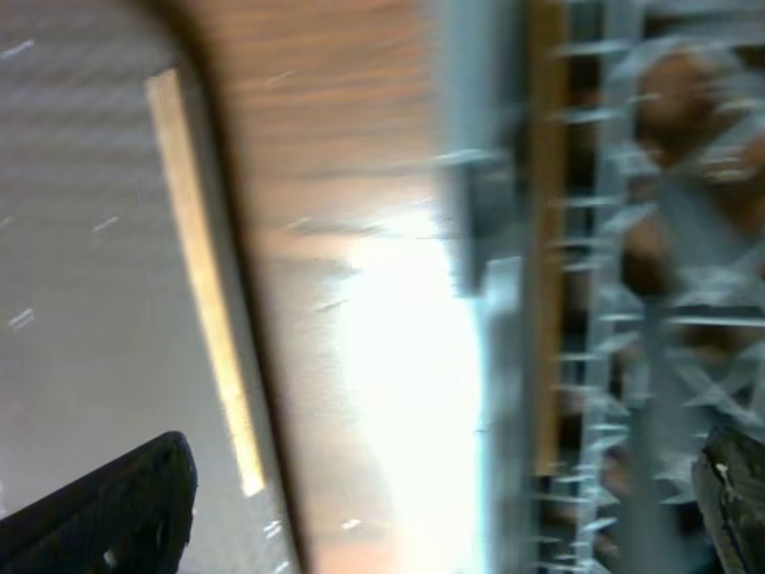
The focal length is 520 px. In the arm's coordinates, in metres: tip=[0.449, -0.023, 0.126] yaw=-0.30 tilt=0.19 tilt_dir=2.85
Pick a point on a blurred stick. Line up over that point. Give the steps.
Blurred stick: at (547, 273)
Going straight down, the gripper lands at: (501, 234)
Gap right in the picture ≈ 0.019 m
Gap up in the picture ≈ -0.008 m
Picture right, in the arm's axes = (cos(yaw), sin(yaw)) = (cos(-0.30), sin(-0.30)) = (0.955, -0.296)
Picture up, in the arm's axes = (-sin(yaw), cos(yaw)) = (0.296, 0.955)
Move = gap right × picture right + gap up × picture up = 0.019 × (0.955, -0.296) + (-0.008) × (0.296, 0.955) = (0.016, -0.013) m
Target = tip + move = (0.449, -0.023) + (0.016, -0.013) = (0.465, -0.036) m
Length of the move = √(0.016² + (-0.013)²) = 0.021 m
Lined up before moving (within 0.02 m)? 0.021 ≥ 0.02, so no
